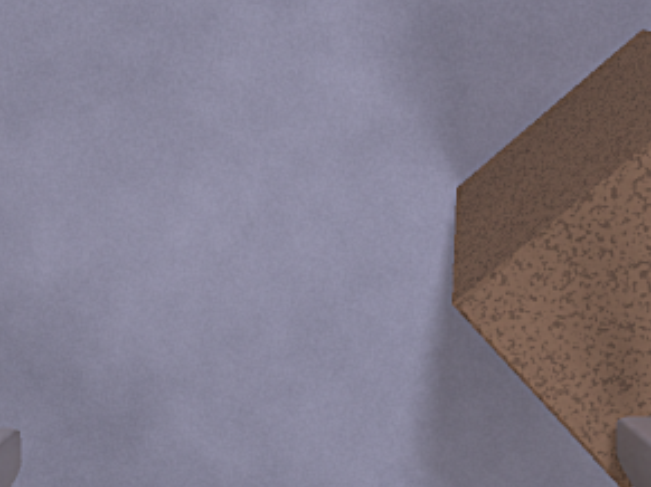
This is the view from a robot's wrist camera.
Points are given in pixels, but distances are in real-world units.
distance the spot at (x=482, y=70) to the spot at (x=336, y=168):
5 cm
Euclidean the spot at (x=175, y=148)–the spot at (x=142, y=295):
4 cm
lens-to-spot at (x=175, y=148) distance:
25 cm
